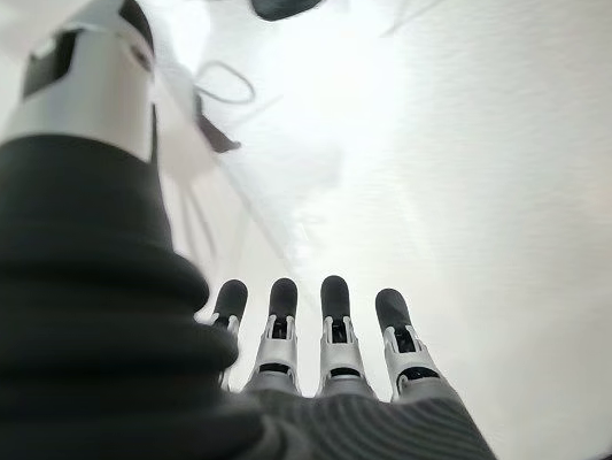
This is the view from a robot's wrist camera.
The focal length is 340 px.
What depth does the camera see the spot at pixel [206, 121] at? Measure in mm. Approx. 531 millimeters.
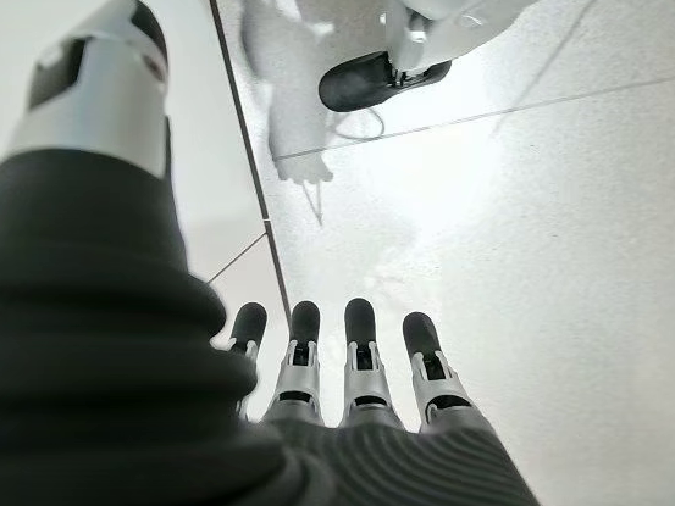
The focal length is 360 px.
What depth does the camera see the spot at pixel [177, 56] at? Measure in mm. Approx. 345 millimeters.
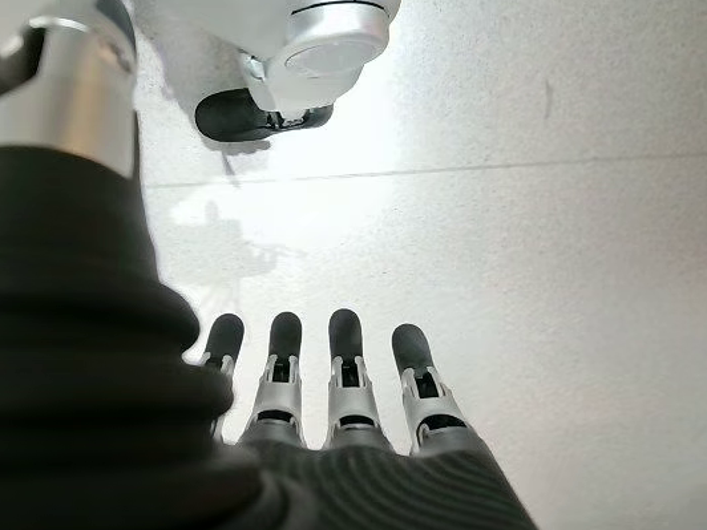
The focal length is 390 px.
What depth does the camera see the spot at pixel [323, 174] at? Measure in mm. Approx. 570 millimeters.
